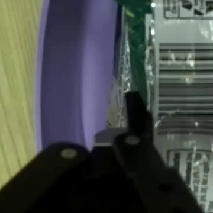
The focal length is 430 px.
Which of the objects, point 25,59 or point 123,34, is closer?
point 123,34

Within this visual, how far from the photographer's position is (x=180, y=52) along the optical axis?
0.459 ft

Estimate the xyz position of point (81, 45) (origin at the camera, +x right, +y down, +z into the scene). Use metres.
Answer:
(-0.012, -0.030, 0.212)

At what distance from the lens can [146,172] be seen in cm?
10.4

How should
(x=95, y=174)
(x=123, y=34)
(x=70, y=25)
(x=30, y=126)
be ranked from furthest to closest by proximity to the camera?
(x=30, y=126) > (x=70, y=25) > (x=123, y=34) > (x=95, y=174)

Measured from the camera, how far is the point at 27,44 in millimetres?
219

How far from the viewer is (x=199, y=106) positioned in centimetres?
14.6

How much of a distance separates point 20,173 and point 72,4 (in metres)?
0.11

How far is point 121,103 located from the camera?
0.19 metres

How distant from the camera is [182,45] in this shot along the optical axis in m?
0.14

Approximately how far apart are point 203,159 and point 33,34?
110mm

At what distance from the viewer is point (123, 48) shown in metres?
0.18

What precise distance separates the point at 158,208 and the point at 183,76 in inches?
2.45

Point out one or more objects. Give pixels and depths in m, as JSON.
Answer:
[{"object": "barcode label", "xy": [196, 85], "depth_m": 0.144}, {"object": "green-wrapped bar", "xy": [196, 42], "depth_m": 0.139}]

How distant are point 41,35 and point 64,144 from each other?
7.3 cm

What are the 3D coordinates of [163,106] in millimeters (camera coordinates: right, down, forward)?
(19, 0, 147)

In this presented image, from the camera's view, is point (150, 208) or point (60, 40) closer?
point (150, 208)

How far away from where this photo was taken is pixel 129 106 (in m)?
0.15
